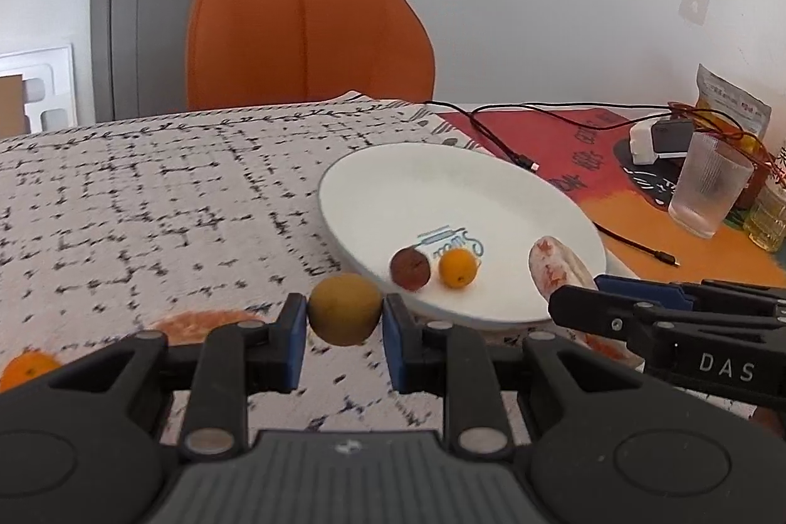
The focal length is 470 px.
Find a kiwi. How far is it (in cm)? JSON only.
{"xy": [345, 308], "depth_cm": 14.3}
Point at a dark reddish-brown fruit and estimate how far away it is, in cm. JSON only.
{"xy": [410, 269], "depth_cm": 27.6}
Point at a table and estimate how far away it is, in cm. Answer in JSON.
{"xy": [69, 214], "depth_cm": 29.8}
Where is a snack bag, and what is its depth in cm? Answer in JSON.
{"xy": [731, 108], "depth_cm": 52.8}
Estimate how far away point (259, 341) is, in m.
0.10
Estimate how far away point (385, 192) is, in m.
0.36
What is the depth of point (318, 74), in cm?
82.8
